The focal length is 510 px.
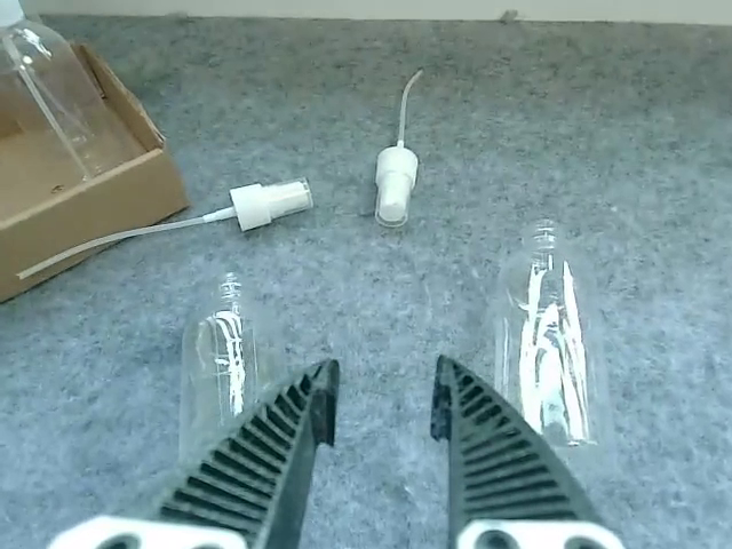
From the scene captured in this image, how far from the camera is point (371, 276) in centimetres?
25.7

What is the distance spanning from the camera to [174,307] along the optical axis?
254 mm

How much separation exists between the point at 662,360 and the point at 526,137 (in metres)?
0.15

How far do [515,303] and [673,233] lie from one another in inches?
3.65

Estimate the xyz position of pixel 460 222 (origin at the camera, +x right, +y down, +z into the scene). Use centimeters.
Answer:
(4.3, -2.8, 27.4)

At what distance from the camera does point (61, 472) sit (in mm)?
209

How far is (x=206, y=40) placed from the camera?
15.91 inches

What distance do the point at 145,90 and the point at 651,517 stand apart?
388 mm

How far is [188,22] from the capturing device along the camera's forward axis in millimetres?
424

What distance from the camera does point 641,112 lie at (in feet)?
1.04

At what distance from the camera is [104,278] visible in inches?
10.54

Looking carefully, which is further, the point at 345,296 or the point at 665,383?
the point at 345,296

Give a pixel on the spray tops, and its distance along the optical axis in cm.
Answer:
(396, 189), 26.9 cm

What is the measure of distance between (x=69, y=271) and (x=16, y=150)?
125 millimetres

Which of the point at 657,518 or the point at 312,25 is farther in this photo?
the point at 312,25

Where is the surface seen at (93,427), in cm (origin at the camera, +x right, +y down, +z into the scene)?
(-12.1, 6.5, 21.9)

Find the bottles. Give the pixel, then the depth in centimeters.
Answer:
(547, 343), 22.8 centimeters

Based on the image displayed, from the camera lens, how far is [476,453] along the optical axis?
9.5 cm

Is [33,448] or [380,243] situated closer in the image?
[33,448]
